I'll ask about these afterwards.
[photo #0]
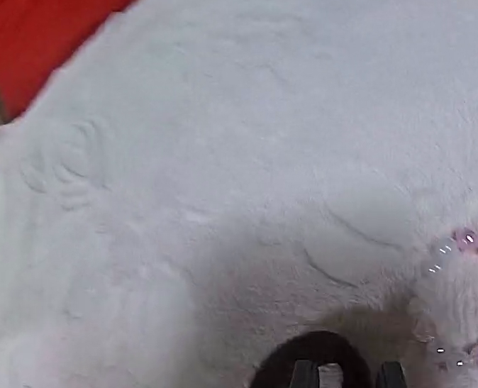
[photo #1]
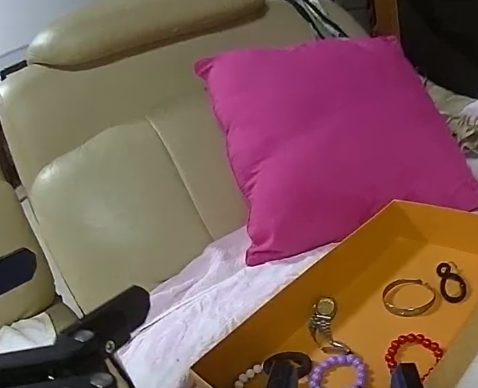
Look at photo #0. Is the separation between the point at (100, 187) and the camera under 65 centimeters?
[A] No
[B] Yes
[B]
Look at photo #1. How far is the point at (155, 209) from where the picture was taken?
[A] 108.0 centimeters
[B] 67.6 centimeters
[B]
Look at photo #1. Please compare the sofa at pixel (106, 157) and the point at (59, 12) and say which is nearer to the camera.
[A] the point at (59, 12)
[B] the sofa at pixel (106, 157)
[B]
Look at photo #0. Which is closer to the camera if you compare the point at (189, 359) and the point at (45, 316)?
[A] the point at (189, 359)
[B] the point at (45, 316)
[A]
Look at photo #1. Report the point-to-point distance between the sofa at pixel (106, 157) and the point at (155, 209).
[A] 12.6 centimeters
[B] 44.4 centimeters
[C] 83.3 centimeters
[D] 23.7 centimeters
[A]
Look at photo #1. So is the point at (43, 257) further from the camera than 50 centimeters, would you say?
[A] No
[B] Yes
[B]
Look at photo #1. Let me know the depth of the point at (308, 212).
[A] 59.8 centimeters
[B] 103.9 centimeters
[A]
